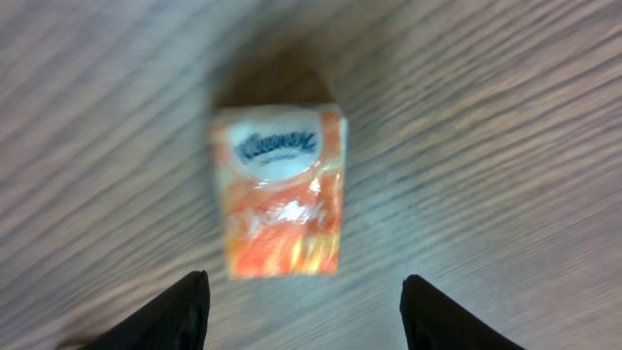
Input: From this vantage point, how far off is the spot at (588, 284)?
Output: Relative to the camera, the spot at (588, 284) sits at a depth of 19.8 centimetres.
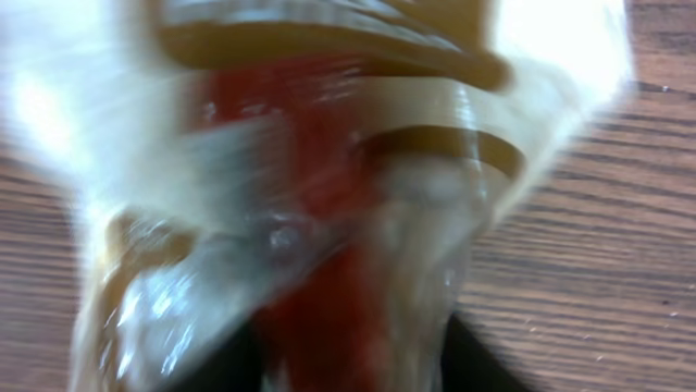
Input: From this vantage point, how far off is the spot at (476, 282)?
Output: Relative to the camera, the spot at (476, 282) sits at a depth of 12.1 centimetres.
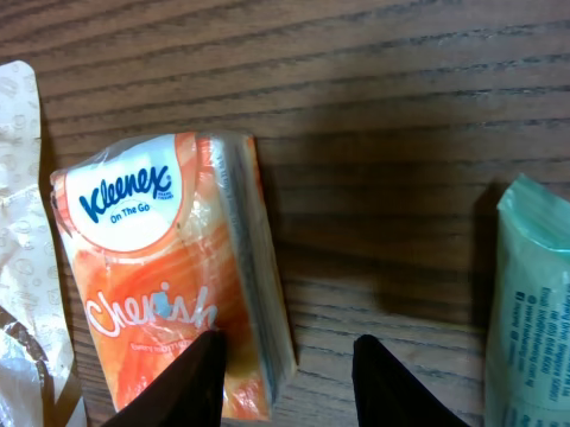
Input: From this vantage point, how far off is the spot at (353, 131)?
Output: Relative to the camera, the spot at (353, 131) sits at a depth of 10.3 centimetres.
